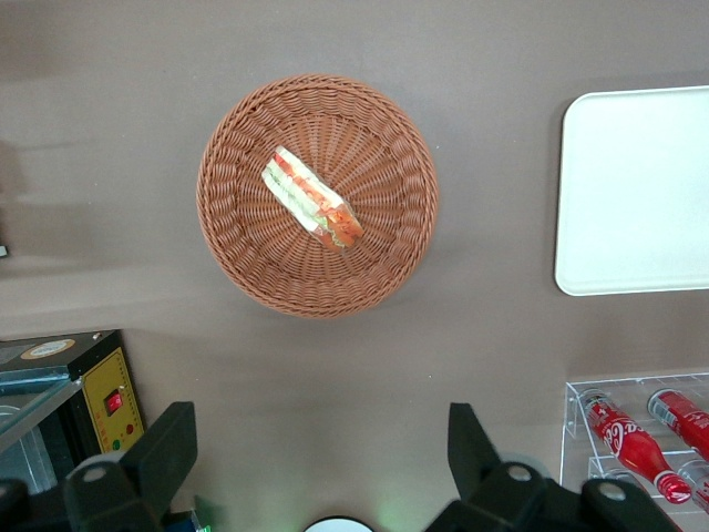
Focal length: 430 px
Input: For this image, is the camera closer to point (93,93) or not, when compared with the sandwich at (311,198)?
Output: no
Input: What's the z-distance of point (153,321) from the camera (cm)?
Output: Roughly 62.0 centimeters from the viewpoint.
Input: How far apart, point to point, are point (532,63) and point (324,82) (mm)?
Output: About 260 millimeters apart.
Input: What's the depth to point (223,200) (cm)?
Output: Close to 54.8 centimeters.
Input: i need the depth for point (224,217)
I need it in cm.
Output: I'd estimate 55.2 centimeters.
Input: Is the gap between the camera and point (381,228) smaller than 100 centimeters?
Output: yes
